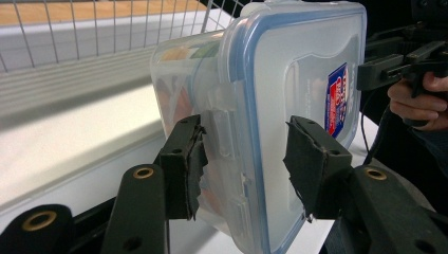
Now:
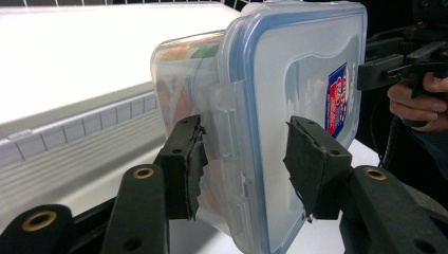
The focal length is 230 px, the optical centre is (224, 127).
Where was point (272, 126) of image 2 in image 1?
moved
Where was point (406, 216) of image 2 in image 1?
on the gripper
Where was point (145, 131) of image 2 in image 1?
[129, 68]
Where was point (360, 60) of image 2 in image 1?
moved
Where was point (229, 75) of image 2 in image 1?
moved
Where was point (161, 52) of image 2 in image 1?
moved
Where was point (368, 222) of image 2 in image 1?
on the gripper
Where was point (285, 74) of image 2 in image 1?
moved
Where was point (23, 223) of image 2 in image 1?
on the gripper
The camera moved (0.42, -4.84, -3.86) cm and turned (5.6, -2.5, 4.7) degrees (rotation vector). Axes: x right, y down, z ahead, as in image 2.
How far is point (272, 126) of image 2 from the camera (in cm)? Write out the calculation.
Same point in image 1: it moved, so can't triangulate
Estimated depth ≈ 10.4 cm
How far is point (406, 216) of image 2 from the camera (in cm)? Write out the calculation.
Same point in image 1: it moves with the camera, so can't triangulate
Estimated depth ≈ 5.2 cm
